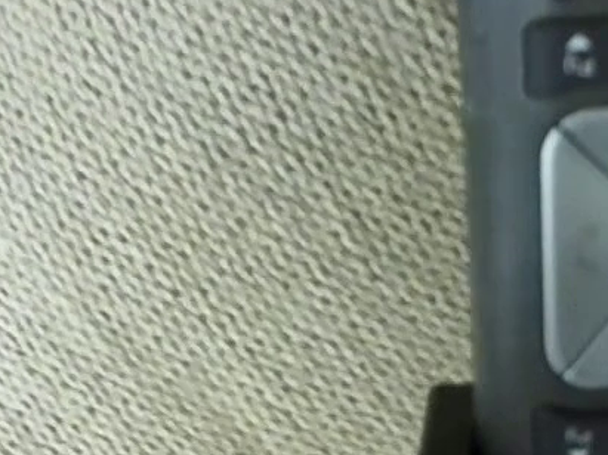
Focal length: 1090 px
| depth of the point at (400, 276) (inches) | 8 |
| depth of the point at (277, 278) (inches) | 9 |
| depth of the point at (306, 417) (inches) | 9 |
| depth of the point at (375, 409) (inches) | 9 |
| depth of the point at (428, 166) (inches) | 8 |
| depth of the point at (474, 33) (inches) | 5 |
